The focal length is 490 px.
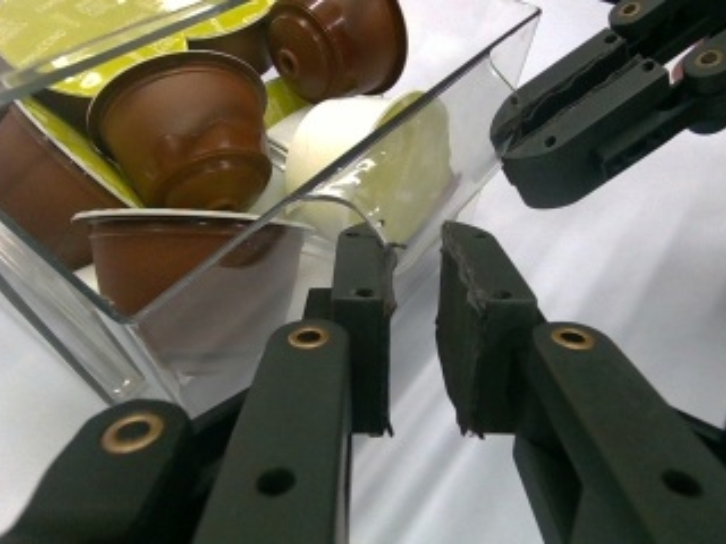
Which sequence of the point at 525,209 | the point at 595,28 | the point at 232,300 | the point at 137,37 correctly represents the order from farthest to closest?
the point at 595,28
the point at 525,209
the point at 137,37
the point at 232,300

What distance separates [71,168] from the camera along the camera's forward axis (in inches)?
4.64

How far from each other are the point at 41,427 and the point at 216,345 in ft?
0.409

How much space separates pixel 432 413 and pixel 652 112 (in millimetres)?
117

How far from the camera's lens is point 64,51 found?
0.453ft

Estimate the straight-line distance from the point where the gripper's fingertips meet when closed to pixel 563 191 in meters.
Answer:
0.048

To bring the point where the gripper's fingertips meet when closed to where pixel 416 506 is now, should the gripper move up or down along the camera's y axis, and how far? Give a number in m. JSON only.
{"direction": "down", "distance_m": 0.068}

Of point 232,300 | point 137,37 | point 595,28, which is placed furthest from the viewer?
point 595,28

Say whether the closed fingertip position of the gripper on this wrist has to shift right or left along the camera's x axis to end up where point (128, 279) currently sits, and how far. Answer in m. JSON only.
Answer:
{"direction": "left", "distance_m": 0.061}

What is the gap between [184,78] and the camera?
0.416 ft

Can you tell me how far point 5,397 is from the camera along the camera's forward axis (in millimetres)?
175

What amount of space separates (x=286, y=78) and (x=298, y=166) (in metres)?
0.064

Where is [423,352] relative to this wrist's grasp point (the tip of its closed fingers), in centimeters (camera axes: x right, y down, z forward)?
(0.9, 2.5, 7.9)

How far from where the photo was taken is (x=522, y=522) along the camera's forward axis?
6.02 inches

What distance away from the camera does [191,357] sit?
81mm

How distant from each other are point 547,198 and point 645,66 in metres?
0.037

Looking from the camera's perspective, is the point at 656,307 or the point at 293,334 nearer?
the point at 293,334

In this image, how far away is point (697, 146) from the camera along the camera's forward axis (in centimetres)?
28.3

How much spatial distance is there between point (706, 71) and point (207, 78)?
0.119 meters

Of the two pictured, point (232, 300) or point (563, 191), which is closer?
point (232, 300)

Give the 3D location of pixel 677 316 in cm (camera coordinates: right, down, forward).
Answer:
(13.5, 1.9, 20.5)

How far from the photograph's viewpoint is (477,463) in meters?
0.165

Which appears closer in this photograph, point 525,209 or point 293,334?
point 293,334

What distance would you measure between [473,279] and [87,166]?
3.74 inches

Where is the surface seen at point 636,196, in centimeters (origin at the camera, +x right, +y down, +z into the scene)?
(14.5, -4.0, 25.4)

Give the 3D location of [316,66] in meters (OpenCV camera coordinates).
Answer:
(-0.015, -0.069, 0.165)

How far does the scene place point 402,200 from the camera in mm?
117
